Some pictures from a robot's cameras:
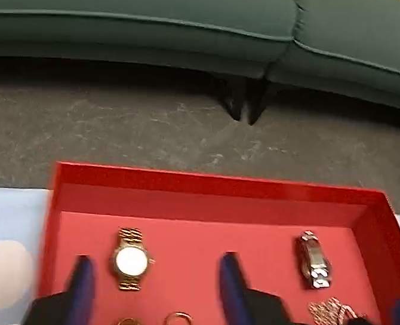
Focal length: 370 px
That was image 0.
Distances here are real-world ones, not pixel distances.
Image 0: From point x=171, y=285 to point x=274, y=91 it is 30.8 in.
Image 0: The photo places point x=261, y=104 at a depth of 37.8 in.
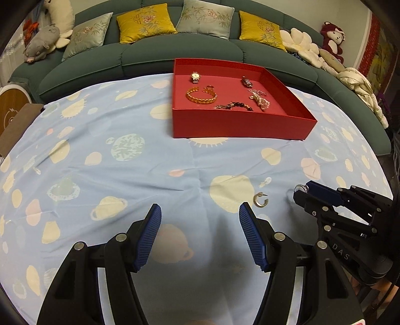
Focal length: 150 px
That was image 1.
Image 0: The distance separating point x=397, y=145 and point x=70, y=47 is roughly 41.4 in.
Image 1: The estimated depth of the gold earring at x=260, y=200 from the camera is 6.7 in.
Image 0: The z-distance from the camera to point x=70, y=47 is 26.2 in.
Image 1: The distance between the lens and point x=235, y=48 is 28.2 in.
